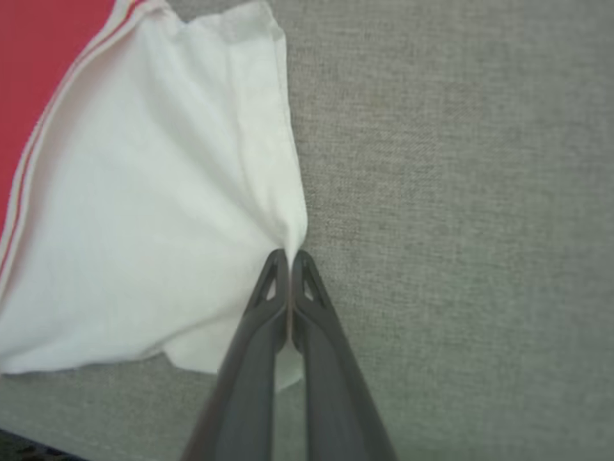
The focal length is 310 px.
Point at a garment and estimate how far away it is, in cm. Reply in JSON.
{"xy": [146, 210], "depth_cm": 11.7}
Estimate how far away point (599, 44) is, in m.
0.108
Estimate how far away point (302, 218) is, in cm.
10.6
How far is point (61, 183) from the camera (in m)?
0.123
